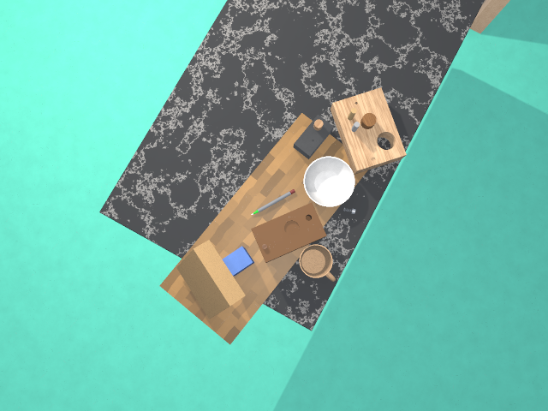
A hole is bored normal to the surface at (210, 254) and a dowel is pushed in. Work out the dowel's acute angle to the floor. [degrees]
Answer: ~59 degrees
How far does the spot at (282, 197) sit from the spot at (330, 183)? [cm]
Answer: ~12 centimetres
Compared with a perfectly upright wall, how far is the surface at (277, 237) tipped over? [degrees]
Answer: ~90 degrees
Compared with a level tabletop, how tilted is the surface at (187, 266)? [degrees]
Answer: ~59 degrees
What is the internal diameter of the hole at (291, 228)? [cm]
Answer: ~3 centimetres
